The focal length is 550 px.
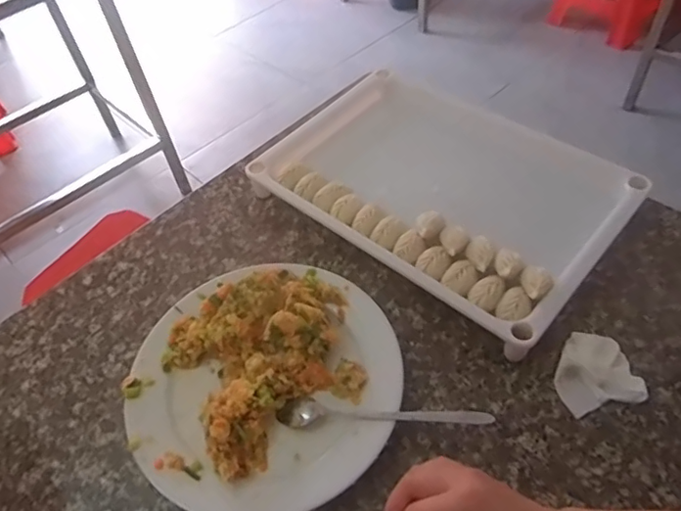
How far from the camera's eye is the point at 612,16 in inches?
76.94

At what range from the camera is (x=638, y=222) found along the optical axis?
0.597 metres

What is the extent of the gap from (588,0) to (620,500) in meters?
2.055

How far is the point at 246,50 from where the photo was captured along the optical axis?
6.973 ft

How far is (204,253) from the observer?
2.072 ft

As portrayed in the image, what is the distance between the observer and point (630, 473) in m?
0.446

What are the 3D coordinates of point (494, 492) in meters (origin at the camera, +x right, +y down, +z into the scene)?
(0.106, 0.163, 0.375)

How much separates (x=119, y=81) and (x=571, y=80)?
5.087 ft

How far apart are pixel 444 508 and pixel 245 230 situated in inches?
15.24

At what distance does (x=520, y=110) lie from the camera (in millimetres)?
2079

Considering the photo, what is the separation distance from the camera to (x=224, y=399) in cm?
46.5

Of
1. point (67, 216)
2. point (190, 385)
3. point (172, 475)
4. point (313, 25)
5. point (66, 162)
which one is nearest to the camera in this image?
point (172, 475)

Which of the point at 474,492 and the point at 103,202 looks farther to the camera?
the point at 103,202

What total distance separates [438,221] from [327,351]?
176 mm

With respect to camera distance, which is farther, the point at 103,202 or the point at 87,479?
the point at 103,202

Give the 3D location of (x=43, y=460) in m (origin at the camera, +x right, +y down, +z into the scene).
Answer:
(-0.269, 0.186, 0.495)

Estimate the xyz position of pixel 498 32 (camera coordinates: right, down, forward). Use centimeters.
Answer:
(58.3, -82.1, 201.3)

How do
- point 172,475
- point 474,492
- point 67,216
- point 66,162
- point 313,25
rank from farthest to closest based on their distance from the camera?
point 313,25
point 66,162
point 67,216
point 172,475
point 474,492

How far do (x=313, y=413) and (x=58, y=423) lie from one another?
245 mm

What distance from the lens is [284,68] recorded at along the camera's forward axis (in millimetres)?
2086

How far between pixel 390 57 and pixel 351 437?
1922 mm

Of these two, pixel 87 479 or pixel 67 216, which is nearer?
pixel 87 479

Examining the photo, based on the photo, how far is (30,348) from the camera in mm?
566
